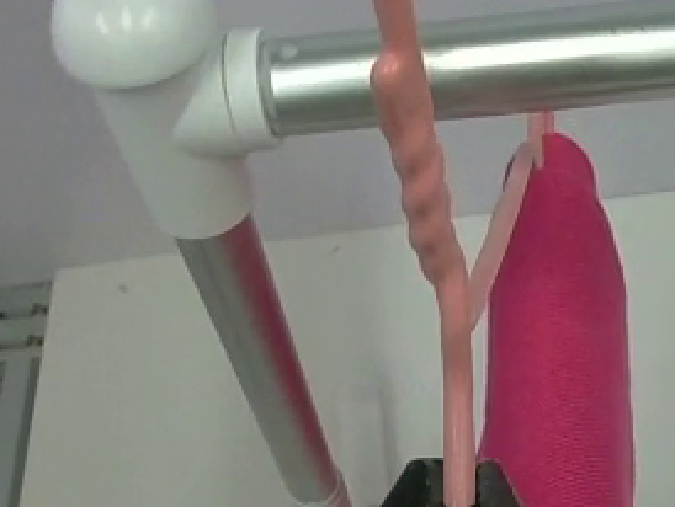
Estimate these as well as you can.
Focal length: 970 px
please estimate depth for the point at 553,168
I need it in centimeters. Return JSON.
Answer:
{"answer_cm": 29.9}
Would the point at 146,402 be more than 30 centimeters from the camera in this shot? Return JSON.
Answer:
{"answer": true}
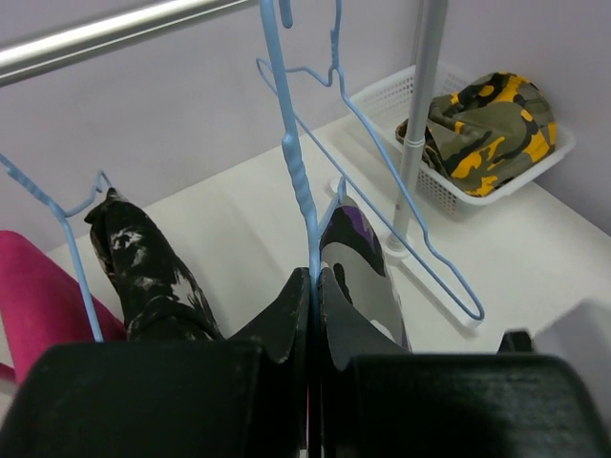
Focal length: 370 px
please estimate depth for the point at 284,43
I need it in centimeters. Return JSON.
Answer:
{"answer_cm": 66.4}
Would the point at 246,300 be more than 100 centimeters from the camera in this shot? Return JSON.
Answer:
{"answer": false}
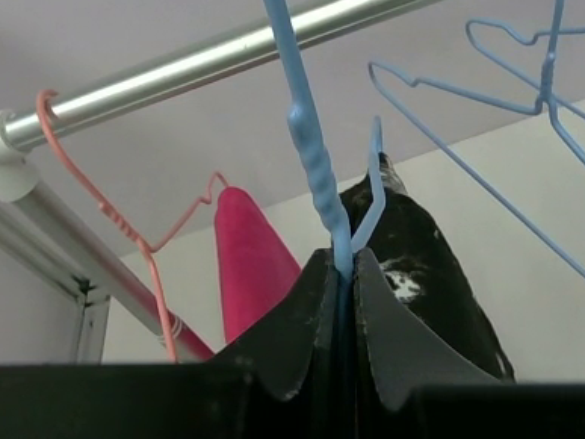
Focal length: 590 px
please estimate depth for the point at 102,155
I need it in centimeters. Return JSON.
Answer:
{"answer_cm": 77.0}
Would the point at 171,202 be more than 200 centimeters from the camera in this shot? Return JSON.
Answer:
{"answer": false}
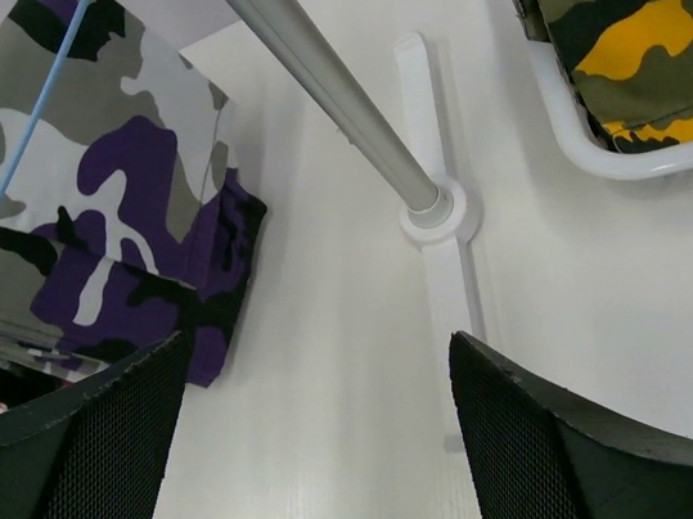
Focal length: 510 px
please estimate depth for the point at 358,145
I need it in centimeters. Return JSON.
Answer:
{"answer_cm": 30.1}
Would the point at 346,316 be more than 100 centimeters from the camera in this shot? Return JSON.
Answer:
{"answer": false}
